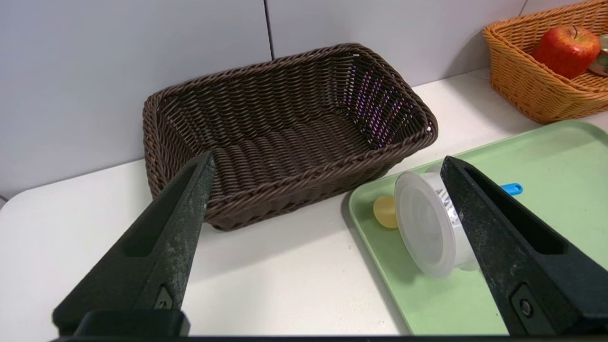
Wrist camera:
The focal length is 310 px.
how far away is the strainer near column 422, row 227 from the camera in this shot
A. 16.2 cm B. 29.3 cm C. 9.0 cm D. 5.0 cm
B. 29.3 cm
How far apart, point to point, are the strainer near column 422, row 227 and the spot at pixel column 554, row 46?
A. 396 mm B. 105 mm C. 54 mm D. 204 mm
A. 396 mm
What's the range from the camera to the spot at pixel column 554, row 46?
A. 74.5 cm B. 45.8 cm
B. 45.8 cm
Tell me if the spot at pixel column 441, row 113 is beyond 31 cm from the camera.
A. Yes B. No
A. Yes
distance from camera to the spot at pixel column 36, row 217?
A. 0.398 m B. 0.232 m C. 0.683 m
A. 0.398 m
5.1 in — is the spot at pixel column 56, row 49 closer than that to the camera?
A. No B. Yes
A. No
